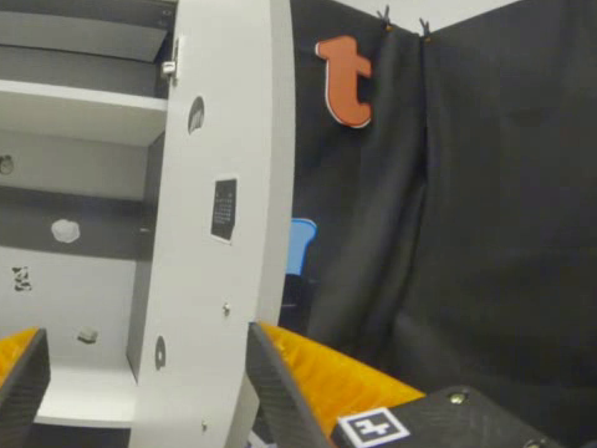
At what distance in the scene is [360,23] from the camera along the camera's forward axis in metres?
1.056

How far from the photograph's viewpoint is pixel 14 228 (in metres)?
0.556

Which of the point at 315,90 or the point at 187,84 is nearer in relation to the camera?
the point at 187,84

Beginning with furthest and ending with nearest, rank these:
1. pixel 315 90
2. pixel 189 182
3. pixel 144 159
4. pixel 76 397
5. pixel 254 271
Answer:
pixel 315 90 → pixel 144 159 → pixel 76 397 → pixel 189 182 → pixel 254 271

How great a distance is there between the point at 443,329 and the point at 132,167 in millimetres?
936

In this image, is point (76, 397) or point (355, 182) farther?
point (355, 182)

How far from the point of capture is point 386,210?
1094mm

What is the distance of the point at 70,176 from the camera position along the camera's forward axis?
1.984 ft

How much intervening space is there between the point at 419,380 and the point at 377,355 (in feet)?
0.584

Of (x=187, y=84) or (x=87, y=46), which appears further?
(x=87, y=46)

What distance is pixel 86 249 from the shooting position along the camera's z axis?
633mm

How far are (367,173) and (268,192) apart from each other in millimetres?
899

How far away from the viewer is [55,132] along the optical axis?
55.4 cm

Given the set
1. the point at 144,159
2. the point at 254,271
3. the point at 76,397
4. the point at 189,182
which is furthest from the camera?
the point at 144,159

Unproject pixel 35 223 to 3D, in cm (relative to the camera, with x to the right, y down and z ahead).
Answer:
(-44.4, 1.1, 57.7)

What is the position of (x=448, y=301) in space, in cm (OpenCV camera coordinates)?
(43.2, 24.7, 105.2)

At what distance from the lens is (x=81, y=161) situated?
2.013 ft

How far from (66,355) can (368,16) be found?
1272 mm

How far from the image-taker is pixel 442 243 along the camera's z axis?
3.564ft

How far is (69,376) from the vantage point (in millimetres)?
552

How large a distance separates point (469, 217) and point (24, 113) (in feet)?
3.392

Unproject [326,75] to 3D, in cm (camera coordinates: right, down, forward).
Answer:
(9.4, -42.5, 98.3)

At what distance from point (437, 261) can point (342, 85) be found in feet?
1.963
